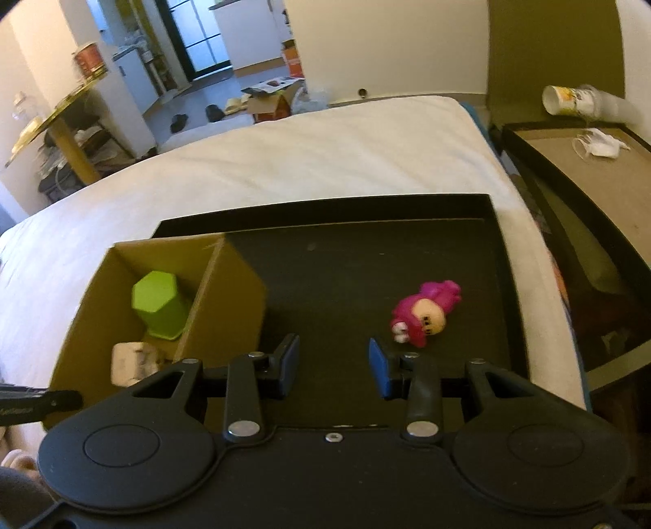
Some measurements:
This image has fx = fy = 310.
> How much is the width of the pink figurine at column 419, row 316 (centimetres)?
3.7 cm.
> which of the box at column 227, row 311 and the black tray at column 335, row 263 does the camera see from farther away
The black tray.
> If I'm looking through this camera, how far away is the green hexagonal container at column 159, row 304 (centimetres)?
24.4 cm.
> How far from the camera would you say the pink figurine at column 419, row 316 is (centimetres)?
22.5 cm.
